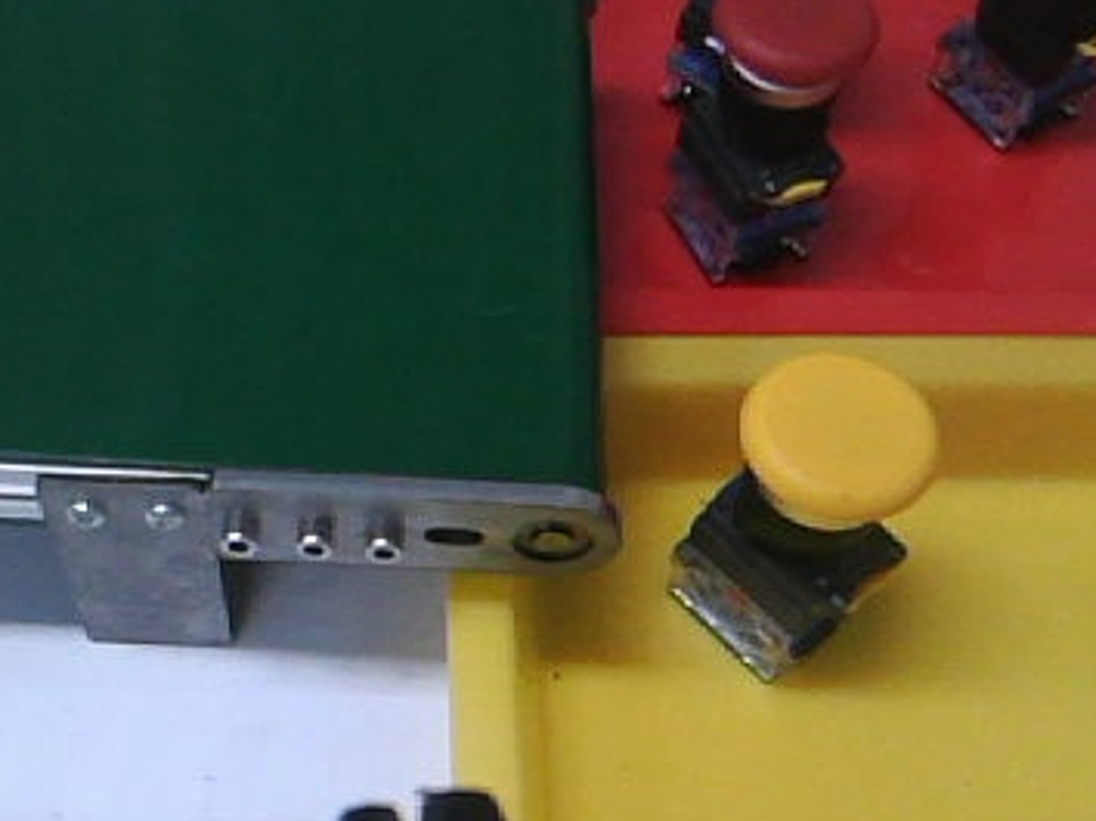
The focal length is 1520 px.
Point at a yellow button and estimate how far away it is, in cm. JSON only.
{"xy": [837, 438], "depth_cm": 29.4}
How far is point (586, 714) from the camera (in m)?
0.35
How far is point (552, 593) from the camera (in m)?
0.36
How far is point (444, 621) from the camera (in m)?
0.36
